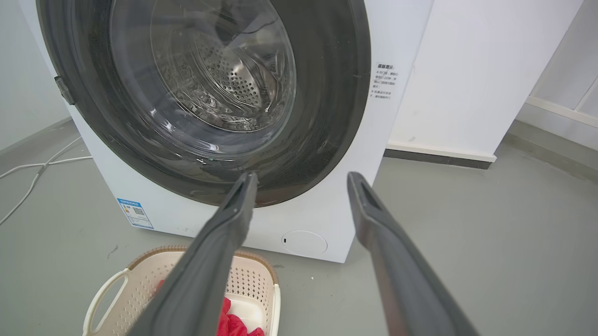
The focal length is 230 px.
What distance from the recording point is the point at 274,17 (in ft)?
0.981

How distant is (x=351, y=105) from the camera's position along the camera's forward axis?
301 mm

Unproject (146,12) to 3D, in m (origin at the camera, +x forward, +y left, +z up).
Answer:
(0.347, 0.233, 0.239)

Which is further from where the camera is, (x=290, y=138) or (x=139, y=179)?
(x=139, y=179)

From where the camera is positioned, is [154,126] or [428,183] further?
[428,183]

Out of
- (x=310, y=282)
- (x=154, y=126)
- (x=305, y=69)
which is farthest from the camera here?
(x=310, y=282)

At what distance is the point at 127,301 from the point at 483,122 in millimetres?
1243

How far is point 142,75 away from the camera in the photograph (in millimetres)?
398

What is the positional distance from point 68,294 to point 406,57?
869 mm

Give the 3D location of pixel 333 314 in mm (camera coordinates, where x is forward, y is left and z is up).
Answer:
(529, -86, -347)

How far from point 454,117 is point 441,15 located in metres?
0.386

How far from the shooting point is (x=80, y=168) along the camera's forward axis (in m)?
0.925

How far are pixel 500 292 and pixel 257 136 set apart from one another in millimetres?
737

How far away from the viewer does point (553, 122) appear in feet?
3.319

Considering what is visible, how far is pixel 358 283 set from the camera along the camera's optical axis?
1.937 ft

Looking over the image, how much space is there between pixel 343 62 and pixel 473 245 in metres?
0.741

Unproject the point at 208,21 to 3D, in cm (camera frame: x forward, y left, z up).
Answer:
(35.2, 13.8, 22.5)

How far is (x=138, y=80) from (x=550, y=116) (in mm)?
1592

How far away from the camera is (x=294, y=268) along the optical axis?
61.7 centimetres

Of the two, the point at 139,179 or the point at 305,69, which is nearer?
the point at 305,69

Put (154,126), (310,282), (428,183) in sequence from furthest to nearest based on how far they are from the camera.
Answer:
1. (428,183)
2. (310,282)
3. (154,126)

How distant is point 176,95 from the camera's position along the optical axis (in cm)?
43.3

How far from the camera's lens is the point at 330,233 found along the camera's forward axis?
1.766ft
